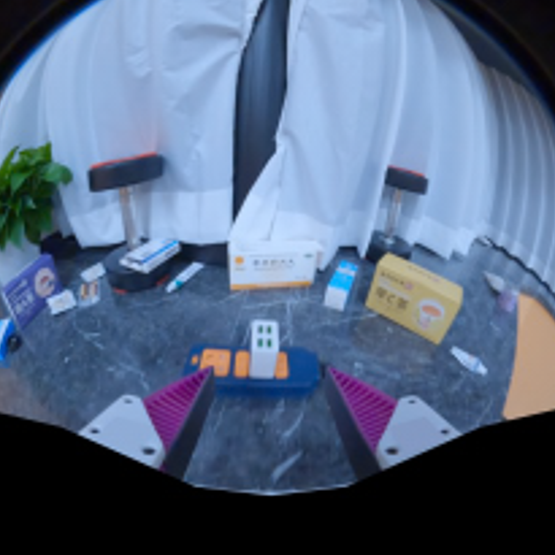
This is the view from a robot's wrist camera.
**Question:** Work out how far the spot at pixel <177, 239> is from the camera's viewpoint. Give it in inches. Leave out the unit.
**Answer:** 19.2

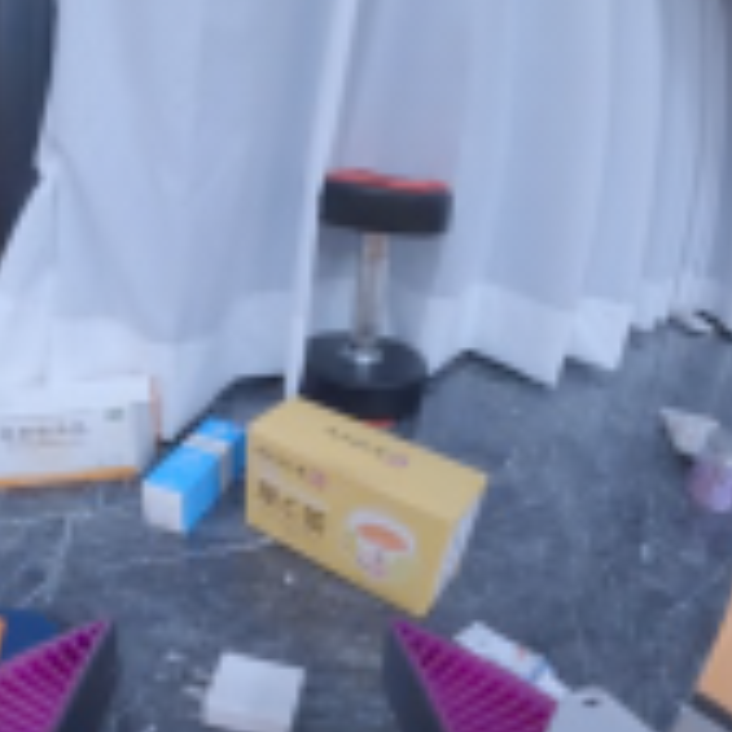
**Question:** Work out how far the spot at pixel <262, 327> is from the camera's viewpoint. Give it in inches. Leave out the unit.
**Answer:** 25.3

